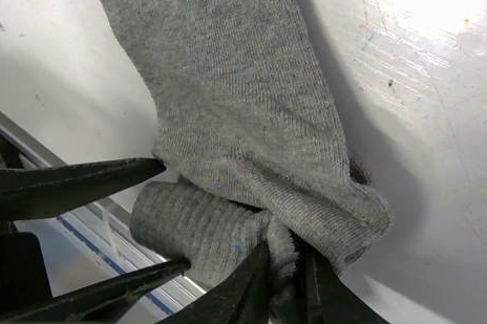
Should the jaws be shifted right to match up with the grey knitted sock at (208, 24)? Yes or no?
no
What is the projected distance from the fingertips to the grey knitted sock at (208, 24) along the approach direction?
1.2 inches
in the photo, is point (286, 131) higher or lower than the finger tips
higher
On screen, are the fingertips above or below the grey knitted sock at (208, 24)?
below
